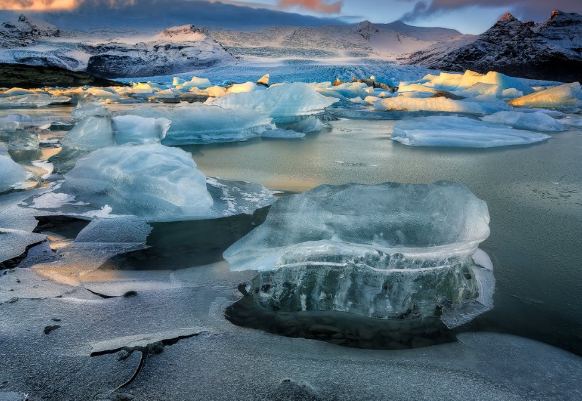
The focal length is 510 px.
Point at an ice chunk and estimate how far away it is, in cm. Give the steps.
Pixel: (366, 251)
Endpoints: (226, 259), (487, 235)
Size in pixels = sqrt((487 - 226)^2 + (259 - 235)^2) = 262 px
Real size ≈ 140.0 cm
Distance from the camera = focal length * real size / size in pixels = 510 * 140.0 / 262 = 272.5 cm
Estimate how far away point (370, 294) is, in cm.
264.2
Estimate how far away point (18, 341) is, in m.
2.256
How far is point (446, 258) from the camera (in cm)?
270.2
